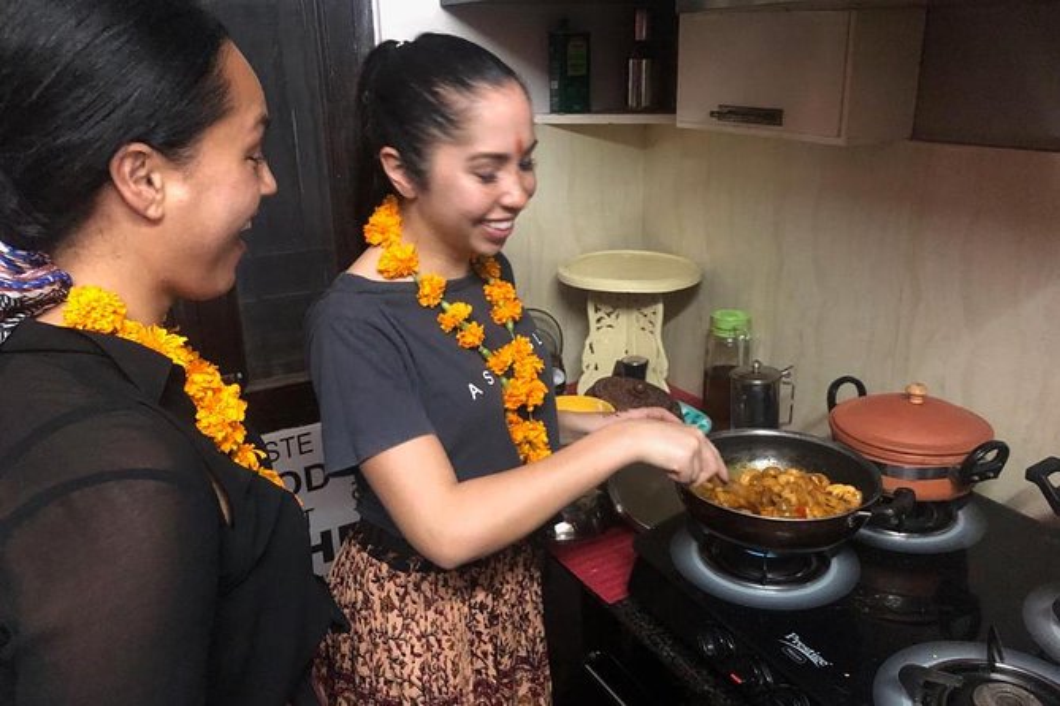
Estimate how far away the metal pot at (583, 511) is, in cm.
128.8
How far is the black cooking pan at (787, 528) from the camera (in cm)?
103.6
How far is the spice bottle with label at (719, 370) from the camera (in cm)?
165.8
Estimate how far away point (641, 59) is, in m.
1.632
